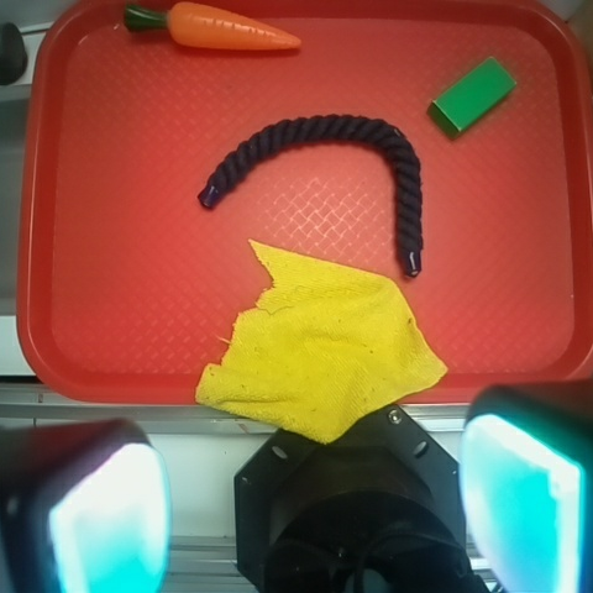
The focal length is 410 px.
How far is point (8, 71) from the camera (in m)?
0.276
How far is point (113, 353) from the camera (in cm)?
27.3
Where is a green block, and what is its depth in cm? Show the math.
Pixel: (472, 96)
Opposite edges: (458, 81), (485, 113)
Span in the image = √((485 - 458)² + (113 - 81)²) = 42 px
Real span ≈ 2.9 cm
Distance from the camera = focal length × real span / span in the image = 410 × 2.9 / 42 = 28.3 cm
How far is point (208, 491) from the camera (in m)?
0.281
